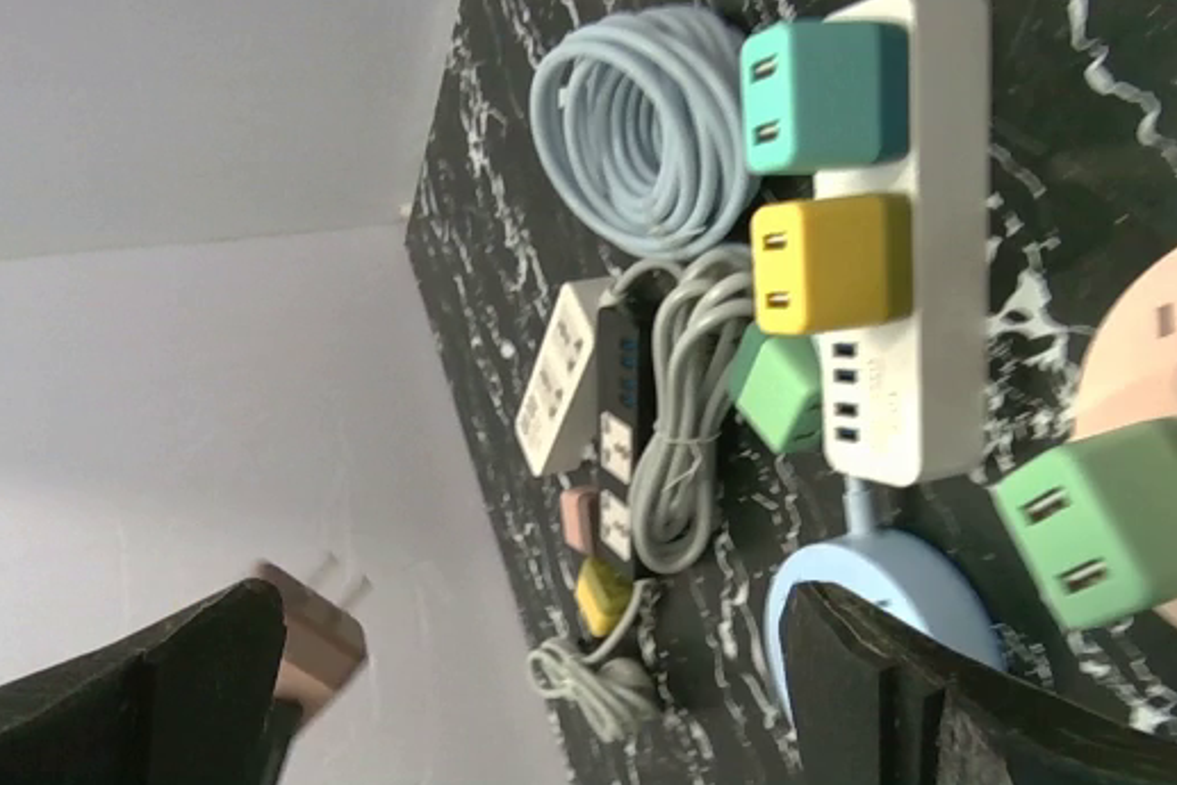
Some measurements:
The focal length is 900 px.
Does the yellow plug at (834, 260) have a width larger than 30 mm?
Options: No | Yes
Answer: Yes
